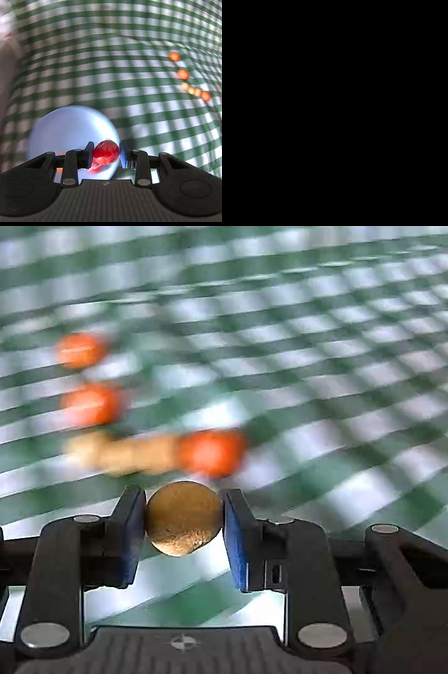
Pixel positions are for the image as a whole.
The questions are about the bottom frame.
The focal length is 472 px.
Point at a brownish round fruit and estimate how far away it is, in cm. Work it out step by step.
Location: (183, 519)
Edge pixels: (184, 481), (184, 556)
Apparent size = 556 - 481 = 75 px
True size: about 2.2 cm
Depth = focal length * true size / apparent size = 472 * 2.2 / 75 = 13.8 cm
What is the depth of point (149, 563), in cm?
26.3
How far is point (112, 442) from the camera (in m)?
0.342
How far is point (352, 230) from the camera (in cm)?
62.8
